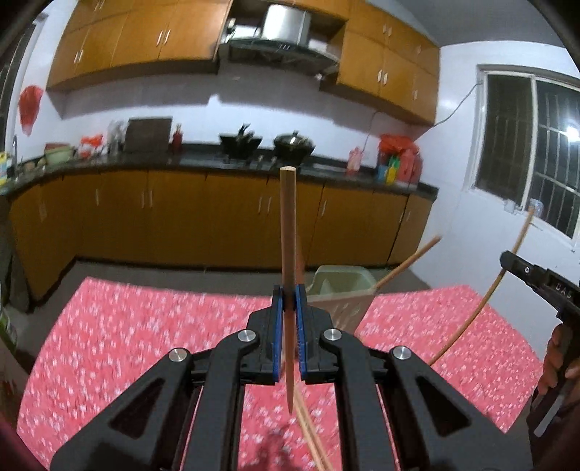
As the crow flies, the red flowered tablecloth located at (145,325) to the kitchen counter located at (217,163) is 1.2 meters.
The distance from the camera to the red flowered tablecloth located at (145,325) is 0.3 meters.
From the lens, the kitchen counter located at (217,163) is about 1.3 meters away.
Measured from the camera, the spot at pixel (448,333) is 0.4 meters away.
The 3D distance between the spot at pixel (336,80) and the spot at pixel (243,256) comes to 1.5 meters.
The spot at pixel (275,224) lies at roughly 1.5 meters from the camera.
